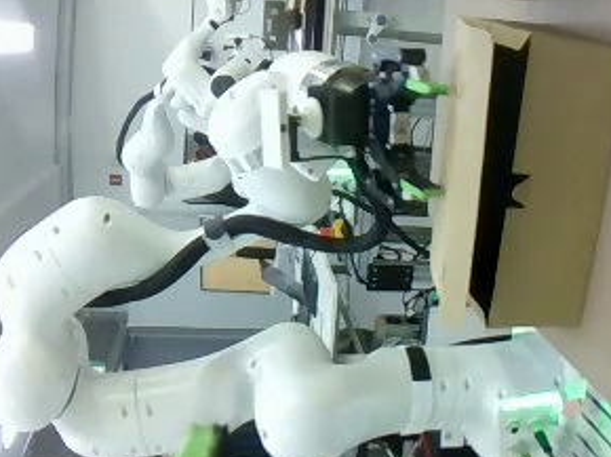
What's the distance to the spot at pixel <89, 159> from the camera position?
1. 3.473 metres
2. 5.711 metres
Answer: 2
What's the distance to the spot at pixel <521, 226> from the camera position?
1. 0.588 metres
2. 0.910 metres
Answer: 1
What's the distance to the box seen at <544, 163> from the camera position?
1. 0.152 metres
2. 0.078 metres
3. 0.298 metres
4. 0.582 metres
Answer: 4
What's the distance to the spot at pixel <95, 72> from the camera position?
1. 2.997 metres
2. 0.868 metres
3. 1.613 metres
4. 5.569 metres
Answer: 4
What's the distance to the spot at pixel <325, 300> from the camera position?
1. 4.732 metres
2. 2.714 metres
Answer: 2
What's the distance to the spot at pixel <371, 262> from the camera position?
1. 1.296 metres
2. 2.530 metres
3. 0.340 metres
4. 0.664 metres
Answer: 2
